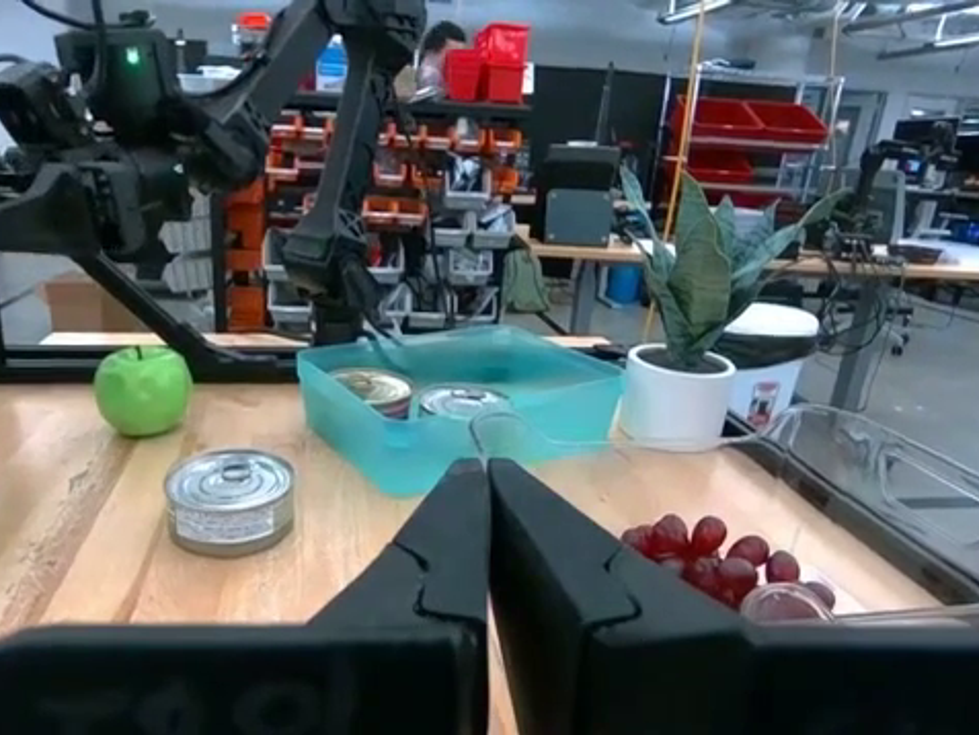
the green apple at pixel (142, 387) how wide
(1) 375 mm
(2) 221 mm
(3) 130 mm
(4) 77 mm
4
